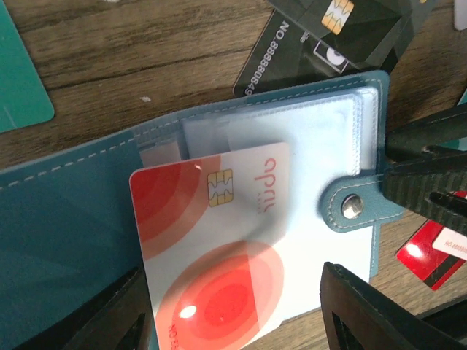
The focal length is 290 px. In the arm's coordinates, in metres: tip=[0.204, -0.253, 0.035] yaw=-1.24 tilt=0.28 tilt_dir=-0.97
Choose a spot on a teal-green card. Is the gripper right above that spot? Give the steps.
Teal-green card: pixel (26, 106)
Spot straight below the gripper: (232, 267)
Gap right in the picture ≈ -0.058 m
Gap up in the picture ≈ 0.057 m
Picture right, in the arm's axes = (cos(yaw), sin(yaw)) = (cos(-1.24), sin(-1.24)) = (0.325, -0.946)
Picture up, in the arm's axes = (-sin(yaw), cos(yaw)) = (0.946, 0.325)
Move = gap right · picture right + gap up · picture up = -0.058 · (0.325, -0.946) + 0.057 · (0.946, 0.325) = (0.035, 0.073) m
New position = tip + move = (0.204, -0.253) + (0.035, 0.073) = (0.239, -0.180) m
Length of the move = √(0.035² + 0.073²) = 0.081 m
Lined up (within 0.02 m)? 0.081 ≥ 0.02, so no
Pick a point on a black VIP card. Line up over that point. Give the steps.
Black VIP card: pixel (287, 57)
Spot straight below the gripper: (232, 267)
Gap right in the picture ≈ 0.027 m
Gap up in the picture ≈ 0.070 m
Picture right, in the arm's axes = (cos(yaw), sin(yaw)) = (cos(-1.24), sin(-1.24)) = (0.325, -0.946)
Picture up, in the arm's axes = (-sin(yaw), cos(yaw)) = (0.946, 0.325)
Move = gap right · picture right + gap up · picture up = 0.027 · (0.325, -0.946) + 0.070 · (0.946, 0.325) = (0.075, -0.003) m
New position = tip + move = (0.204, -0.253) + (0.075, -0.003) = (0.279, -0.256) m
Length of the move = √(0.075² + (-0.003)²) = 0.075 m
Lined up already (within 0.02 m)? 0.075 ≥ 0.02, so no
